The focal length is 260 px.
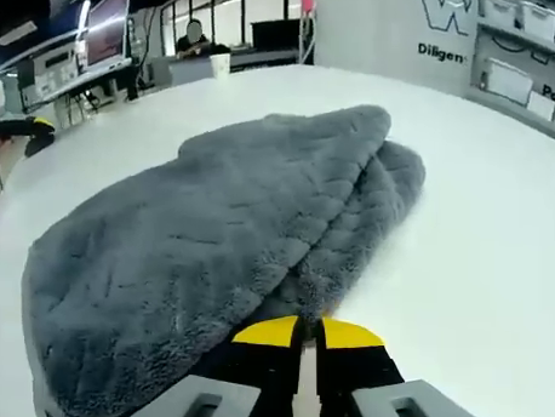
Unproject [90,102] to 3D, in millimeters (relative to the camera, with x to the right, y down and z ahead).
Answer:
(-715, -385, 710)

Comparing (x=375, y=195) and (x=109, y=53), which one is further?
(x=109, y=53)

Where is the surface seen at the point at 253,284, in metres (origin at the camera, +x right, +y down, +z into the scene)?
(-0.012, 0.036, 0.117)

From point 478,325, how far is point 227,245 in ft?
0.495

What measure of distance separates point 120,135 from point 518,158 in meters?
0.703

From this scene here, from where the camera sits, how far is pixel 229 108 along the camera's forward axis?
1.469 feet

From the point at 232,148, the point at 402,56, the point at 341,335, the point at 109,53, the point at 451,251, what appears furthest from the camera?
the point at 402,56

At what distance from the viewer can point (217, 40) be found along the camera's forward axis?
4130 mm

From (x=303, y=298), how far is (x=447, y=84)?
2.598m

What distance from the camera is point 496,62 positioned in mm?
1142

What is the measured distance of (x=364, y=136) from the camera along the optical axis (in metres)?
0.200

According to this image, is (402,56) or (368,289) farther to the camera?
(402,56)

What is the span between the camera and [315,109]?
418mm

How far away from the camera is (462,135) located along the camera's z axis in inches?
13.53

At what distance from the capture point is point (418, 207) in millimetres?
195

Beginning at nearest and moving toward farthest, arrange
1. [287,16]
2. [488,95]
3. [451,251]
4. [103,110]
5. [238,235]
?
1. [238,235]
2. [451,251]
3. [103,110]
4. [488,95]
5. [287,16]

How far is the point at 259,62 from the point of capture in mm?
2205

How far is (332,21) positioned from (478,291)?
2.840 meters

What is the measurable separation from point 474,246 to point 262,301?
16.3 centimetres

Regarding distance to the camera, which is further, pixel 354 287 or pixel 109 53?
pixel 109 53

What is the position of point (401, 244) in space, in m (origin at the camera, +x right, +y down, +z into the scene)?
(0.087, 0.026, 0.164)

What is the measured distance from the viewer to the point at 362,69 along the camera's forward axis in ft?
7.361

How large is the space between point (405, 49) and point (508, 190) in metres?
2.472
